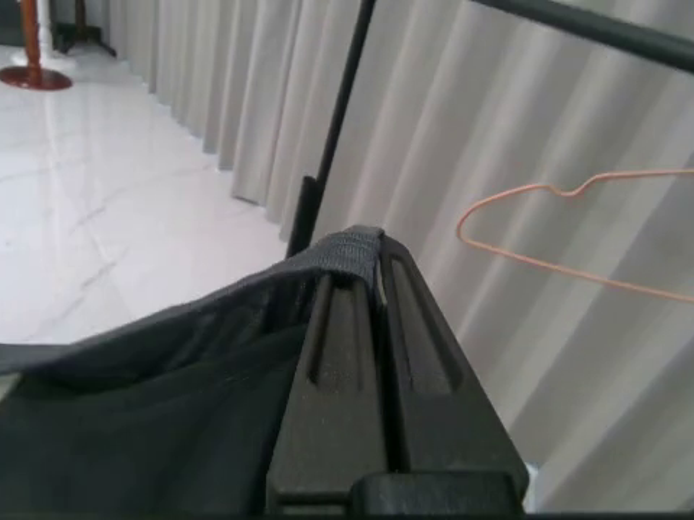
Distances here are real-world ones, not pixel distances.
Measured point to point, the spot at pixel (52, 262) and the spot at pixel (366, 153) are 113.2 cm apart.
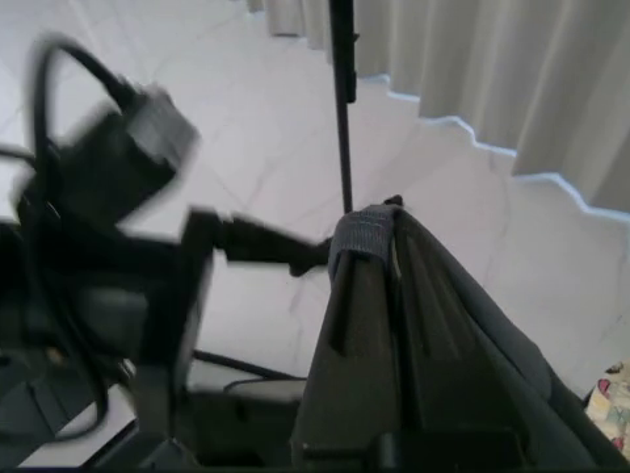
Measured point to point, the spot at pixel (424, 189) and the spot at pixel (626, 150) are 54.2 cm apart.
